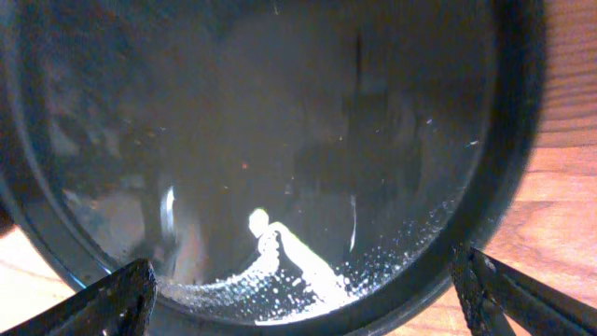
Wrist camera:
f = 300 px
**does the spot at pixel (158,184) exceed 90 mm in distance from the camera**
yes

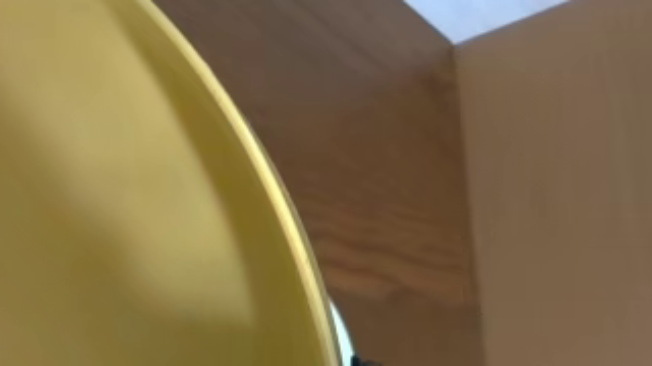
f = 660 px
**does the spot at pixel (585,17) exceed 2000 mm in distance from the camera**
no

